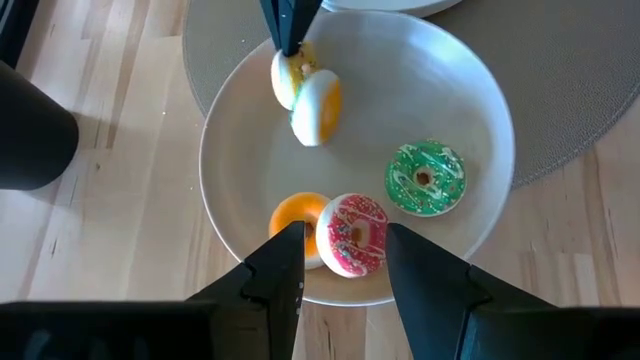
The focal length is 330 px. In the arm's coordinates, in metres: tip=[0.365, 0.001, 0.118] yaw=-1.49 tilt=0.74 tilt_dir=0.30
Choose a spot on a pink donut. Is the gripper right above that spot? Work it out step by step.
Pink donut: at (352, 220)
Going straight down, the gripper lands at: (368, 265)
Gap right in the picture ≈ -0.007 m
Gap up in the picture ≈ 0.025 m
Picture right, in the arm's axes = (cos(yaw), sin(yaw)) = (cos(-1.49), sin(-1.49)) = (0.081, -0.997)
Picture up, in the arm's axes = (-sin(yaw), cos(yaw)) = (0.997, 0.081)
Move = gap right × picture right + gap up × picture up = -0.007 × (0.081, -0.997) + 0.025 × (0.997, 0.081) = (0.024, 0.009) m
Target = tip + move = (0.365, 0.001) + (0.024, 0.009) = (0.389, 0.010) m
Length of the move = √(0.024² + 0.009²) = 0.026 m
Lined up (within 0.02 m)? 0.026 ≥ 0.02, so no
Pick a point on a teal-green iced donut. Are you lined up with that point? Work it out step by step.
Teal-green iced donut: at (425, 176)
Going straight down, the gripper lands at: (368, 265)
Gap right in the picture ≈ 0.038 m
Gap up in the picture ≈ 0.055 m
Picture right, in the arm's axes = (cos(yaw), sin(yaw)) = (cos(-1.49), sin(-1.49)) = (0.081, -0.997)
Picture up, in the arm's axes = (-sin(yaw), cos(yaw)) = (0.997, 0.081)
Move = gap right × picture right + gap up × picture up = 0.038 × (0.081, -0.997) + 0.055 × (0.997, 0.081) = (0.058, -0.033) m
Target = tip + move = (0.365, 0.001) + (0.058, -0.033) = (0.423, -0.032) m
Length of the move = √(0.058² + (-0.033)²) = 0.067 m
Lined up (within 0.02 m)? 0.067 ≥ 0.02, so no
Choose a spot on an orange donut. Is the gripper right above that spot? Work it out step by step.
Orange donut: at (301, 208)
Going straight down, the gripper lands at: (368, 265)
Gap right in the picture ≈ -0.040 m
Gap up in the picture ≈ 0.037 m
Picture right, in the arm's axes = (cos(yaw), sin(yaw)) = (cos(-1.49), sin(-1.49)) = (0.081, -0.997)
Picture up, in the arm's axes = (-sin(yaw), cos(yaw)) = (0.997, 0.081)
Move = gap right × picture right + gap up × picture up = -0.040 × (0.081, -0.997) + 0.037 × (0.997, 0.081) = (0.034, 0.043) m
Target = tip + move = (0.365, 0.001) + (0.034, 0.043) = (0.399, 0.044) m
Length of the move = √(0.034² + 0.043²) = 0.055 m
Lined up (within 0.02 m)? 0.055 ≥ 0.02, so no
